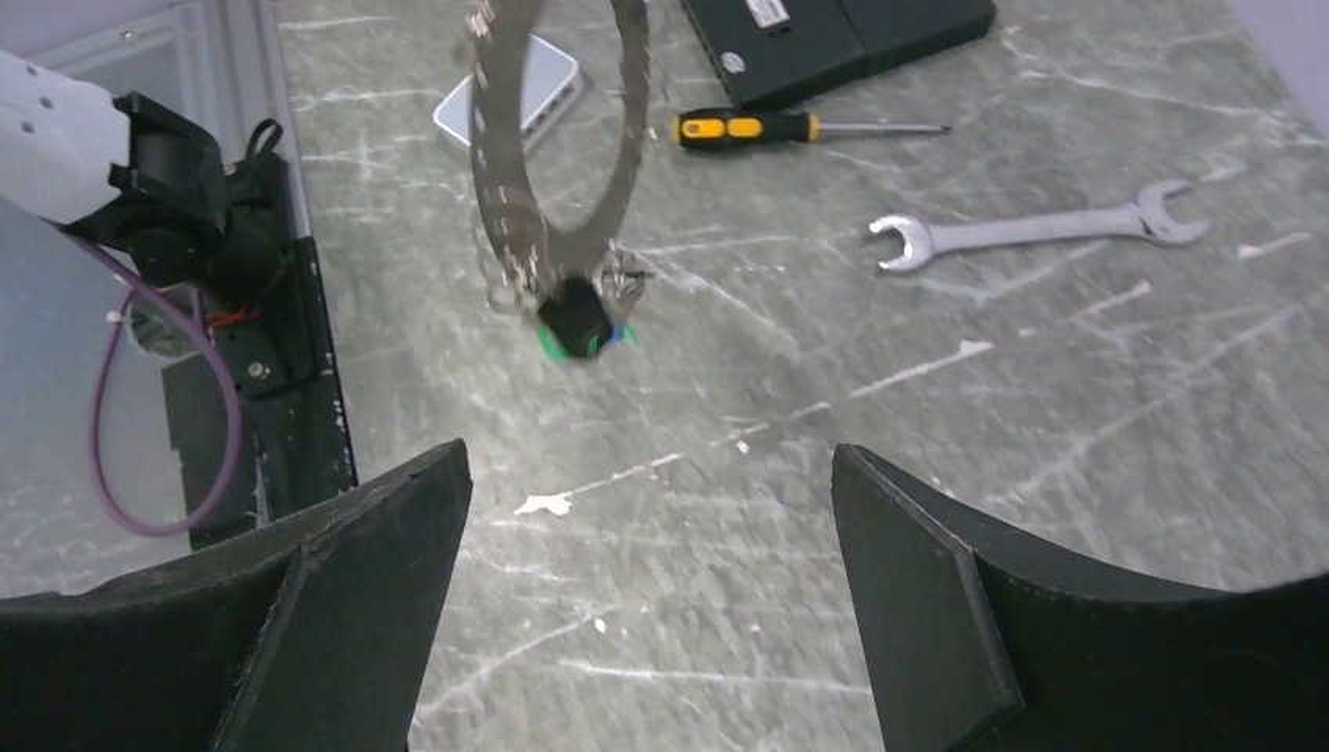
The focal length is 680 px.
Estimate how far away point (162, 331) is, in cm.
50.8
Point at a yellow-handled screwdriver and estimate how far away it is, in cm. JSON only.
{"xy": [712, 129], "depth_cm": 48.1}
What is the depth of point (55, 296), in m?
0.527
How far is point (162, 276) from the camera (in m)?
0.426
